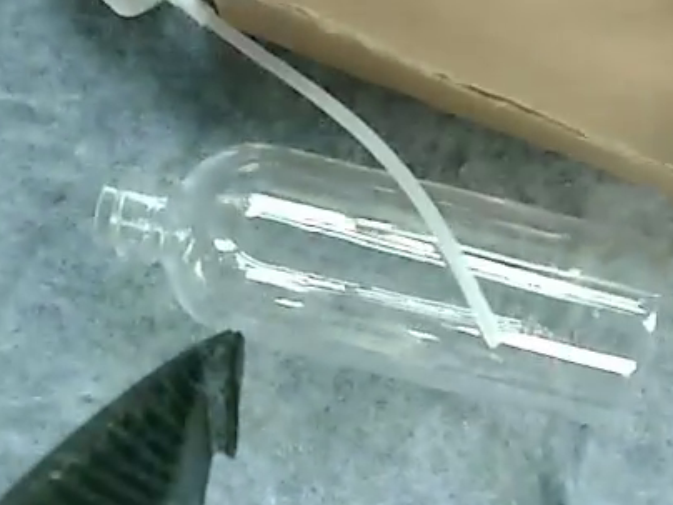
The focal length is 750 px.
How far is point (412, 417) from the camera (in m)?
0.18
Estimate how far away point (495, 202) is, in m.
0.18
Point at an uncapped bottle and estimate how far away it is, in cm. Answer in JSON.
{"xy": [392, 275], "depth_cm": 17.8}
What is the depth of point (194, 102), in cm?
17.6
